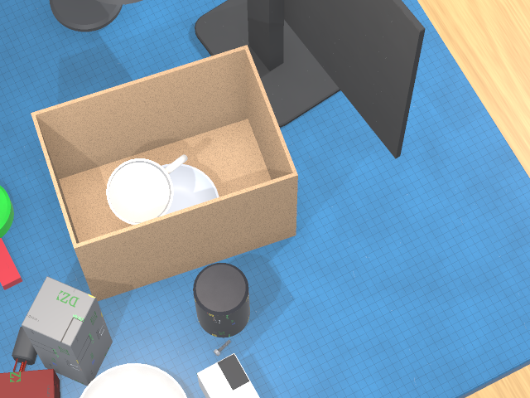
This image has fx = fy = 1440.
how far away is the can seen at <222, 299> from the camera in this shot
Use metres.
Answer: The estimated depth of the can seen at <222, 299> from the camera is 1.90 meters.
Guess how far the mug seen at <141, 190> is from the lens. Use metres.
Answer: The image puts the mug seen at <141, 190> at a depth of 2.02 meters.
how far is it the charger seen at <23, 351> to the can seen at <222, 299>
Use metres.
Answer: Measured point to point, the charger seen at <23, 351> and the can seen at <222, 299> are 0.29 meters apart.
